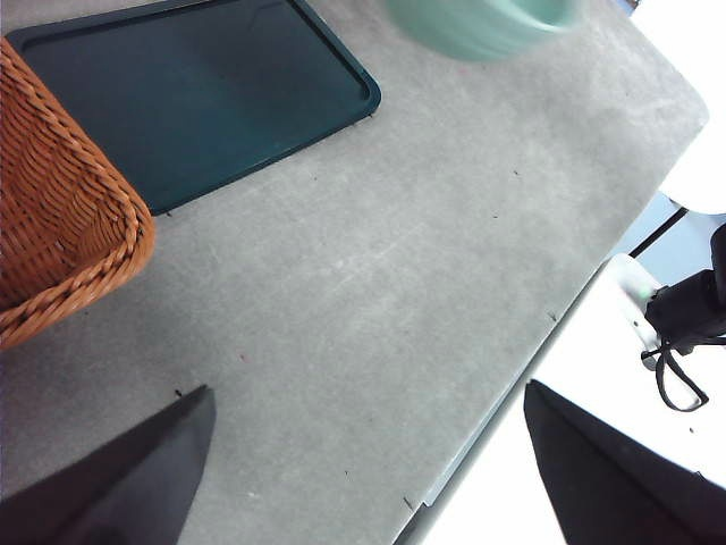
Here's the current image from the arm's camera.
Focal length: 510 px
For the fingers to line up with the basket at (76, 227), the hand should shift 0.168m left.
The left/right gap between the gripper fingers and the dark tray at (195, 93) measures 0.137m left.
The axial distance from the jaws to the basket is 0.179m.
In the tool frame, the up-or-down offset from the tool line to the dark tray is 0.061m up.
